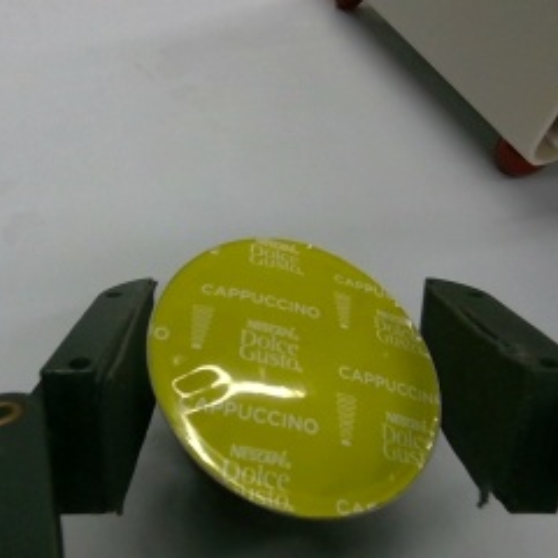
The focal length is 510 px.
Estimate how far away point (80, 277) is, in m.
0.14
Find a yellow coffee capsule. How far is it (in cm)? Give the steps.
Position in the image: (294, 377)
Opposite edges: (182, 268), (404, 490)
Size in pixels = sqrt((404 - 182)^2 + (490 - 268)^2) = 314 px
True size ≈ 4.9 cm
Depth = focal length * true size / size in pixels = 510 * 4.9 / 314 = 8.0 cm
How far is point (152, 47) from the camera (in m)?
0.21
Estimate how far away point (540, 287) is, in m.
0.14
